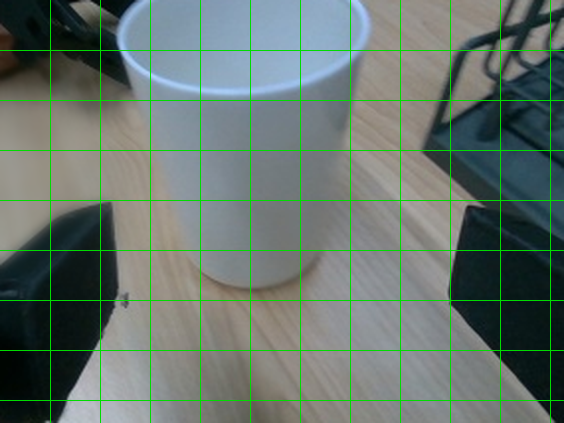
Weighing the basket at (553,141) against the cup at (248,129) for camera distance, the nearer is the cup.
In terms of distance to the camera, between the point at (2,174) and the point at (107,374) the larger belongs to the point at (2,174).
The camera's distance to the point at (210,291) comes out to 180mm.
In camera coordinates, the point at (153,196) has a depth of 214mm.
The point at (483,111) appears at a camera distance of 228mm.
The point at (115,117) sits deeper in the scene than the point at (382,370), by 92mm.
